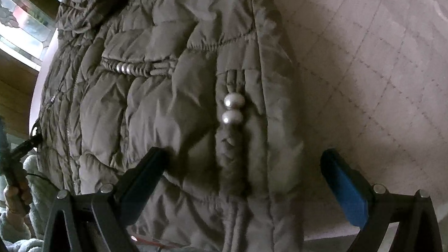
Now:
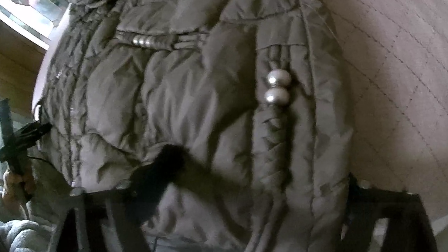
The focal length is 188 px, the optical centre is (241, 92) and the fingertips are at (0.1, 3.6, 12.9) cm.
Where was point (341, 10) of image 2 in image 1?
[305, 21]
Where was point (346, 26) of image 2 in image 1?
[310, 36]
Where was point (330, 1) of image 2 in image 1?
[297, 12]
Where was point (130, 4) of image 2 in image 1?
[113, 30]
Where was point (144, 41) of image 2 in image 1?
[125, 69]
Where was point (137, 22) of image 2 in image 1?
[118, 50]
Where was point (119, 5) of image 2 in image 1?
[103, 30]
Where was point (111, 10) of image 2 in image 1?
[96, 36]
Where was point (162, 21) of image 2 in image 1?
[139, 49]
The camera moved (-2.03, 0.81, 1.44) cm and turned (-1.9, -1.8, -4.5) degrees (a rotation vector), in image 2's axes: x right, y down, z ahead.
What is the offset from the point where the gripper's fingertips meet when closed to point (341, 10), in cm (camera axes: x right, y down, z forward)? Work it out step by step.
Match in image 1: (305, 21)
Lens distortion: too large to triangulate
Estimated depth ≈ 14.1 cm
Right of the camera ≈ 9.1 cm
Down from the camera ≈ -7.4 cm
Offset = (right, down, depth) − fingertips = (9.1, -7.4, 14.1) − (0.1, 3.6, 12.9) = (9.0, -11.0, 1.2) cm
Between the fingers? no
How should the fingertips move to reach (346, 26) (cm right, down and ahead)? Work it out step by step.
Match in image 1: (310, 36)
Lens distortion: too large to triangulate
Estimated depth ≈ 13.5 cm
Right of the camera ≈ 9.0 cm
Down from the camera ≈ -5.6 cm
Offset = (right, down, depth) − fingertips = (9.0, -5.6, 13.5) − (0.1, 3.6, 12.9) = (8.9, -9.2, 0.6) cm
Between the fingers? no
